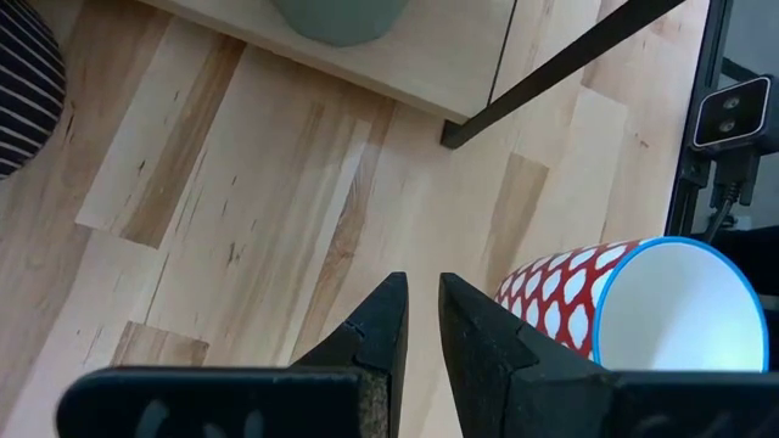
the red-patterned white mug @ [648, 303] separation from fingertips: 155 millimeters
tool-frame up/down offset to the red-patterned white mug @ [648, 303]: down by 53 millimeters
